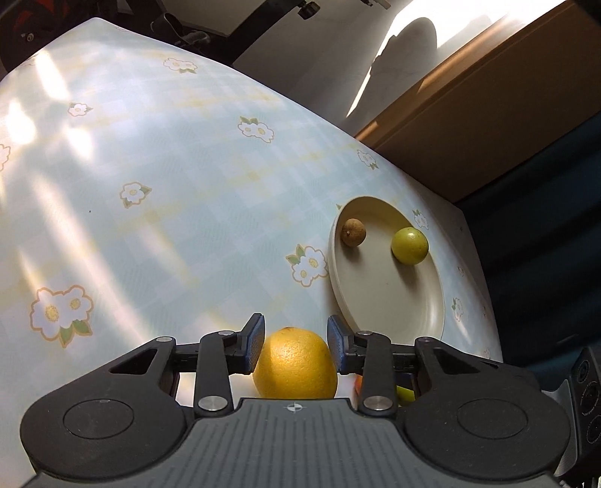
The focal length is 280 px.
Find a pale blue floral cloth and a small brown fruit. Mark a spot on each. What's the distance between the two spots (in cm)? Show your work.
Pale blue floral cloth: at (169, 197), depth ≈ 20.2 cm
Small brown fruit: at (353, 232), depth ≈ 27.5 cm
Gap across the image ≈ 15.8 cm
Depth gap = 27.5 - 20.2 = 7.3 cm
Total distance = sqrt(gap across the image^2 + depth gap^2) = sqrt(15.8^2 + 7.3^2) = 17.4 cm
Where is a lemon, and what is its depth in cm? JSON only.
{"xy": [409, 244], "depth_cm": 31.6}
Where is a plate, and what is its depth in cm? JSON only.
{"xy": [382, 295], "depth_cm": 29.8}
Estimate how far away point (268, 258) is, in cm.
23.5
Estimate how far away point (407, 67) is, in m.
0.448
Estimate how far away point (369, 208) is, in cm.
32.0
